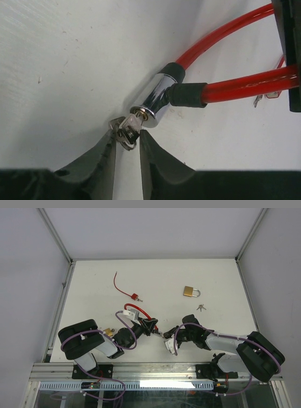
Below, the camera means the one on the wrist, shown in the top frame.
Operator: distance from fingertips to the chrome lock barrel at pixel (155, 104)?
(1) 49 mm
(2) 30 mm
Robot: 2
